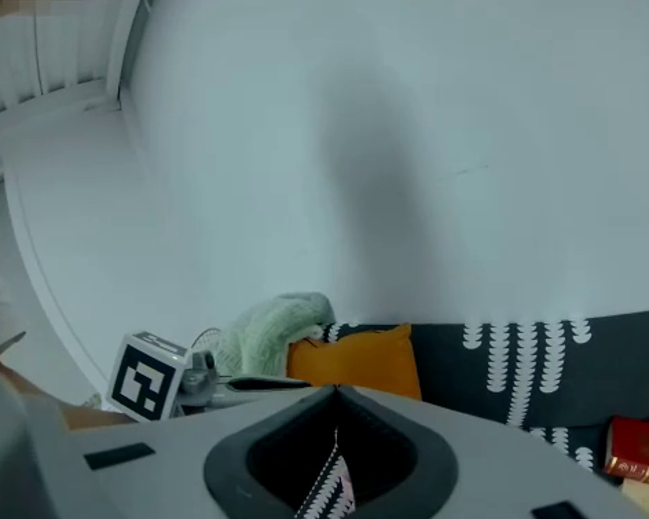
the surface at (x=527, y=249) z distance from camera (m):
0.33
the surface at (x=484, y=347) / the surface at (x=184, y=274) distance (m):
1.60
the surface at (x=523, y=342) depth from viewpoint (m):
0.34
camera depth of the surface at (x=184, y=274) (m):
1.27
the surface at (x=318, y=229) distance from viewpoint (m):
0.63
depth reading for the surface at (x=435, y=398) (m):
0.48
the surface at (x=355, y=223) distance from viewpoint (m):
0.55
